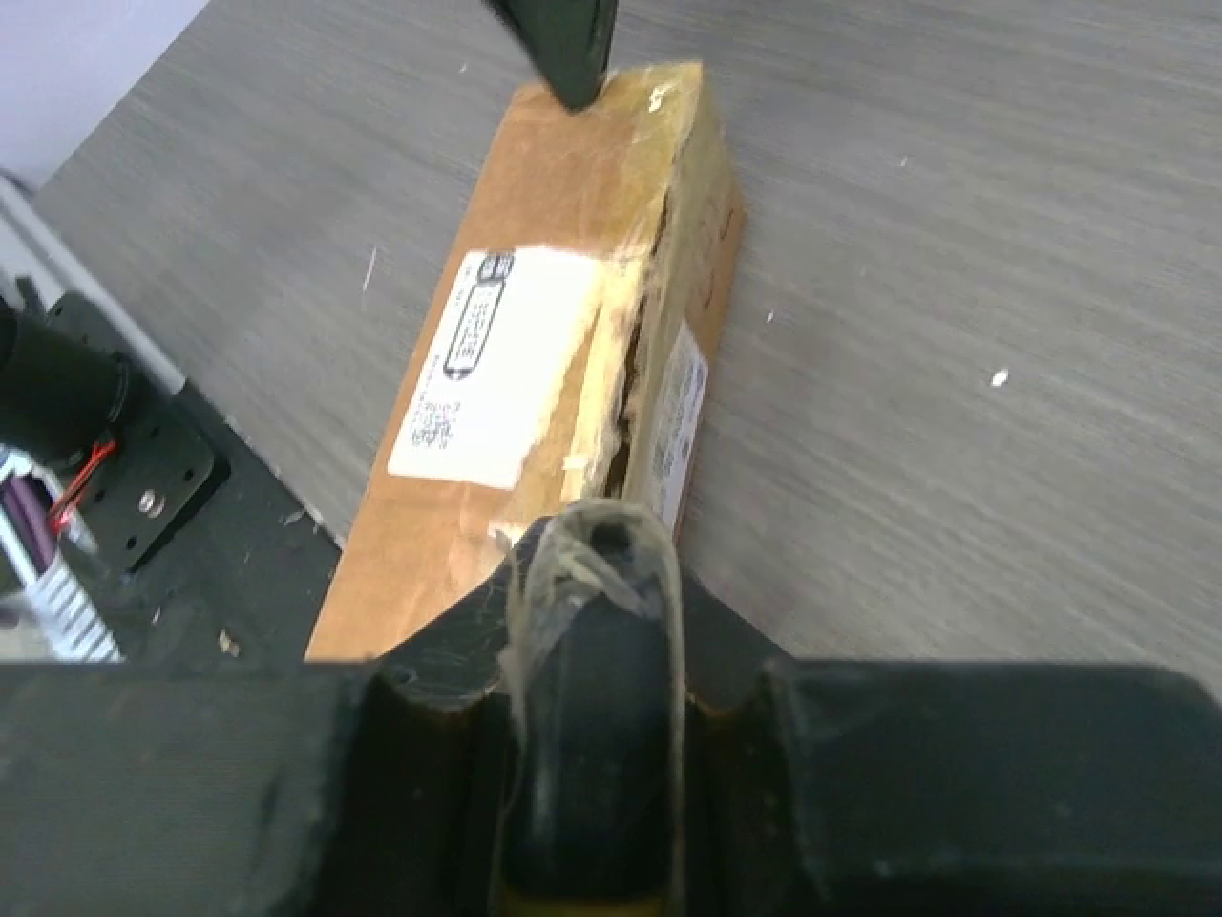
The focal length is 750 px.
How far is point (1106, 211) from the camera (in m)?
0.25
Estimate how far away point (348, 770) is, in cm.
3.5
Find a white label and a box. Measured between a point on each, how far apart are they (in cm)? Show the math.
White label: at (503, 344), depth: about 21.9 cm
Box: at (554, 390), depth: about 20.6 cm
Offset across the image: about 2.2 cm
Depth offset = 21.9 - 20.6 = 1.3 cm
Straight-line distance = sqrt(offset across the image^2 + depth offset^2) = sqrt(2.2^2 + 1.3^2) = 2.6 cm
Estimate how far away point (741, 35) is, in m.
0.33
